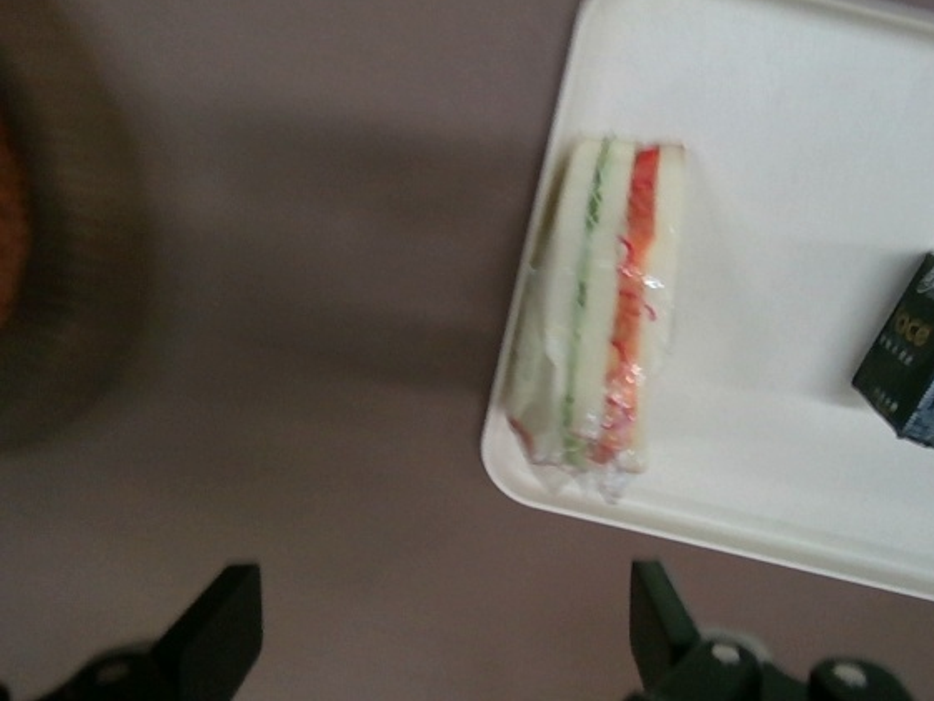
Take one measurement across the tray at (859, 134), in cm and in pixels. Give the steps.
True span ≈ 27.4 cm
Opposite edges: (766, 559), (895, 8)
Span in pixels = √((895 - 766)² + (559 - 8)²) = 566 px
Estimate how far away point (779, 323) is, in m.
0.311
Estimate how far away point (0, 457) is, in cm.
37.4
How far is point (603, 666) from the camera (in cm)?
38.6
